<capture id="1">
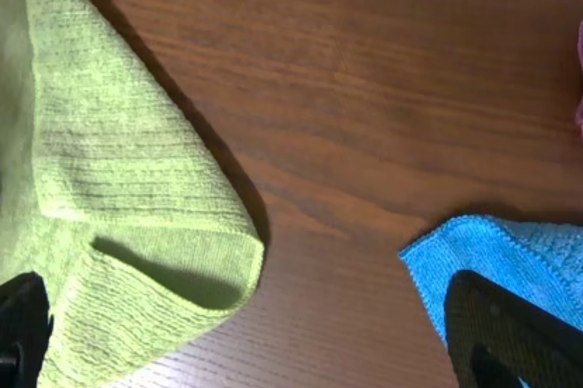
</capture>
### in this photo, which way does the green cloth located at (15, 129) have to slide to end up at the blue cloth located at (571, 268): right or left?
Right.

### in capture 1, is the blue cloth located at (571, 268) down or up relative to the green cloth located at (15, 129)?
Down.

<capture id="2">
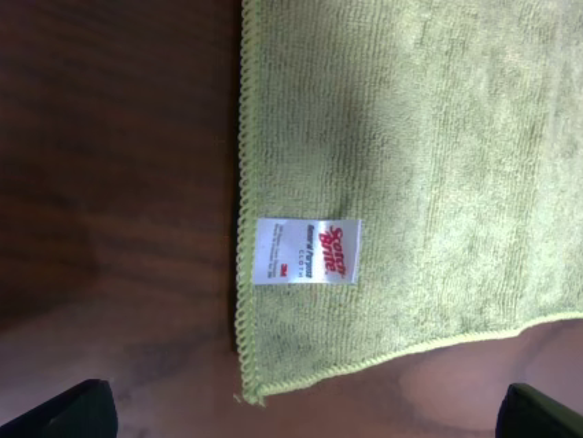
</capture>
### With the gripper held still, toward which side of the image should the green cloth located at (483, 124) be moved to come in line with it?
Left.

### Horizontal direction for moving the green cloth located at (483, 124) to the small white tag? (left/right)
Left.

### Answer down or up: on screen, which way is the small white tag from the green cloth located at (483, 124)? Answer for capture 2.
Down.

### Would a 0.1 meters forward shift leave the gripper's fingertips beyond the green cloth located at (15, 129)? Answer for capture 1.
No.

